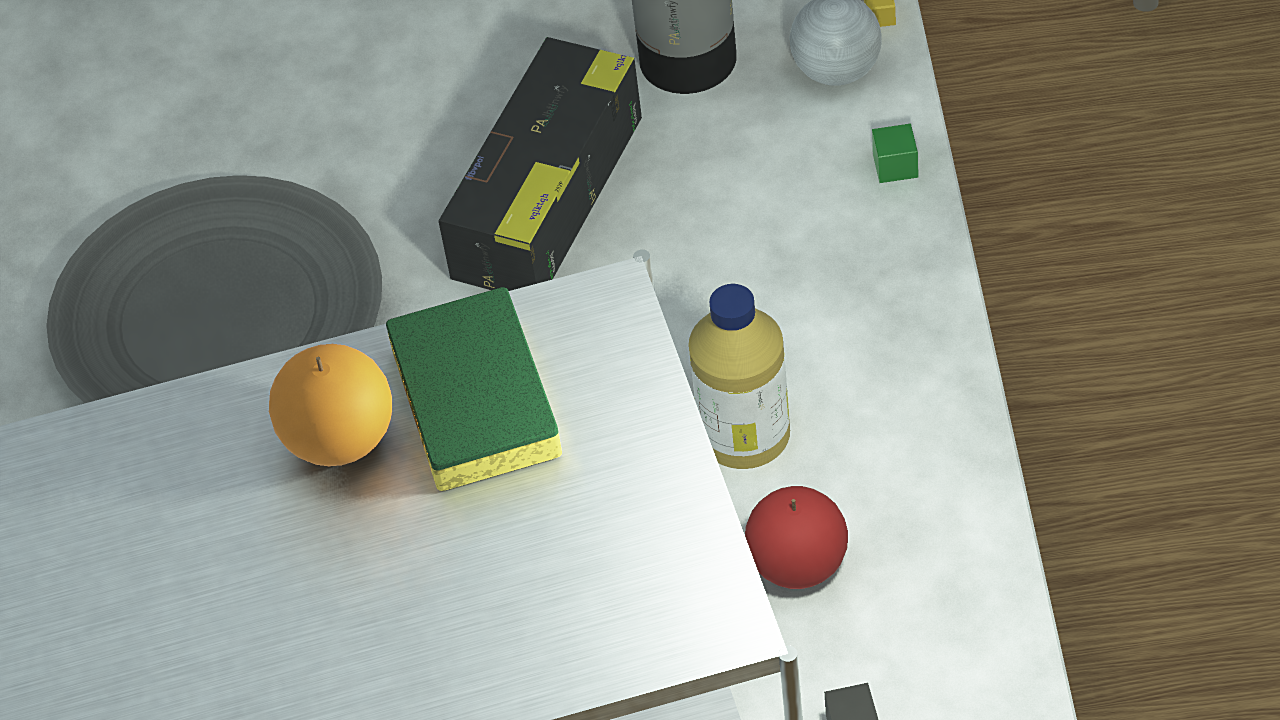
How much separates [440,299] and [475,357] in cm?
48.5

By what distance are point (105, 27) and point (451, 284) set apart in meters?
0.413

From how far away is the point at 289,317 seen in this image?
7.338 feet

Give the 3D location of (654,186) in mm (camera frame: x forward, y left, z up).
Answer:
(2292, -11, 131)

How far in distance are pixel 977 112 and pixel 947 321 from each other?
3.801 ft

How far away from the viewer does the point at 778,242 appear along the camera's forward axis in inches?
88.44

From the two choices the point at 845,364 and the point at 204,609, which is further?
the point at 845,364

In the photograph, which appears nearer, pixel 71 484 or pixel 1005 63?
pixel 71 484

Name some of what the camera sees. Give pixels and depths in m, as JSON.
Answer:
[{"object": "plate", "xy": [209, 283], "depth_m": 2.264}, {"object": "block", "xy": [883, 11], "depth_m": 2.362}]

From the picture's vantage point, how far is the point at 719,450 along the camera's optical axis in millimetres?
2110

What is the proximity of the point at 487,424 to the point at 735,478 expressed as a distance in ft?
1.372

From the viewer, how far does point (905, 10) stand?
7.825 feet

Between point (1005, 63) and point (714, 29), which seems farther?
point (1005, 63)

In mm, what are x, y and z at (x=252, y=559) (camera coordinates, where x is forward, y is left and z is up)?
(1716, 218, -112)

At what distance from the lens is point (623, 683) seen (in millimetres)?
1642

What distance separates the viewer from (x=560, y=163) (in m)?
2.223

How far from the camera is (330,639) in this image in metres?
1.677

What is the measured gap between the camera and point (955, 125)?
3300 mm
